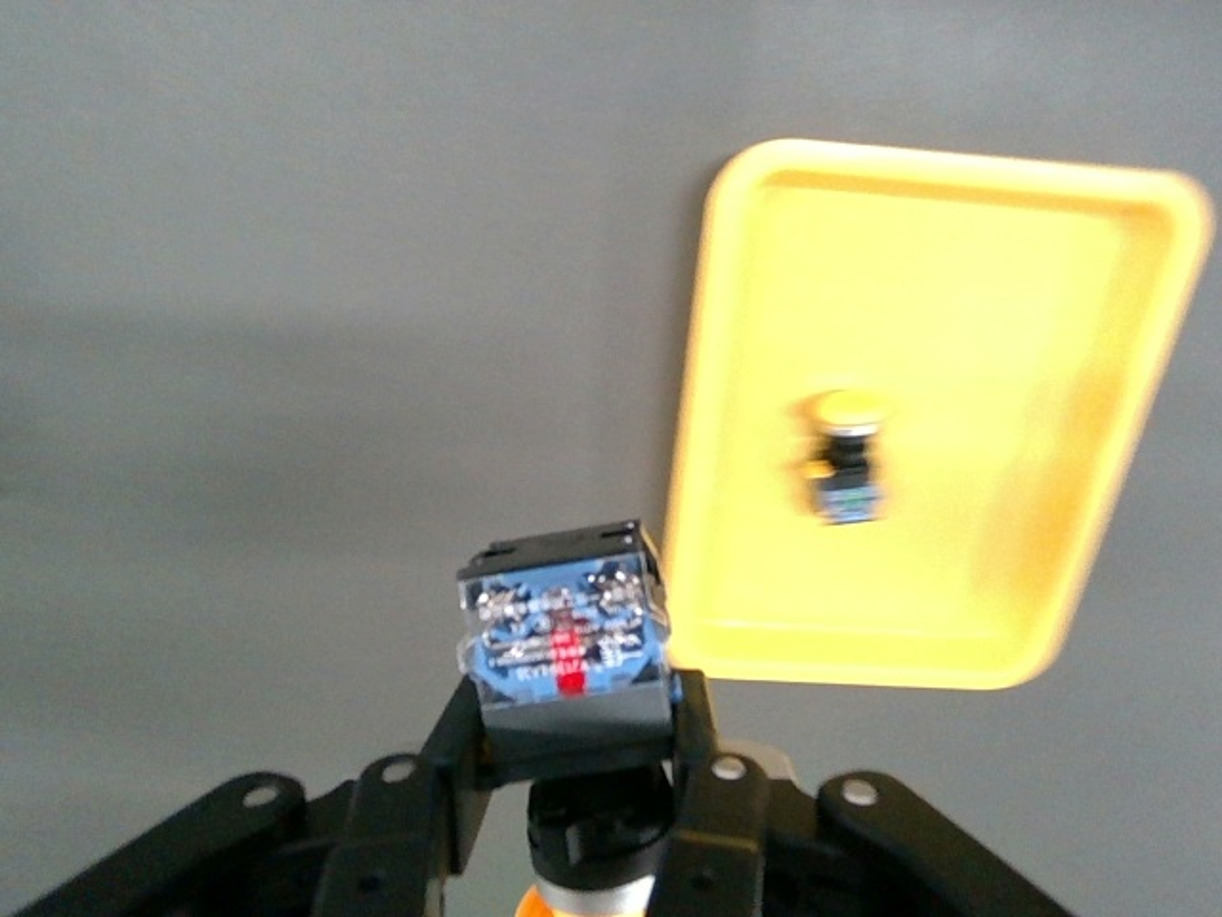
Q: How broad is the yellow tray near (x=1007, y=297)? Answer in inches.
A: 10.6
